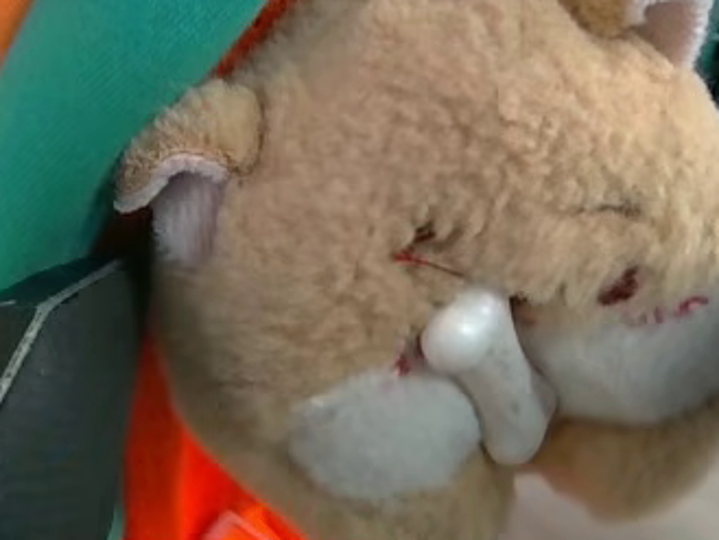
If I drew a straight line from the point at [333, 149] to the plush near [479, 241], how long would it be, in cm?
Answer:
1.7 centimeters or so.
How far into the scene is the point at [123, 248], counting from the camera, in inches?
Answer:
3.6 inches.
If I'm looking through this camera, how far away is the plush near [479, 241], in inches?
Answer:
Its depth is about 3.4 inches.
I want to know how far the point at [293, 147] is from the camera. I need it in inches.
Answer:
3.5 inches from the camera.
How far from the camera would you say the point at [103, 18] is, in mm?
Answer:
Somewhere near 79 millimeters.
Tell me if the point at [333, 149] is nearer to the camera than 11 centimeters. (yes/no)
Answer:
Yes.
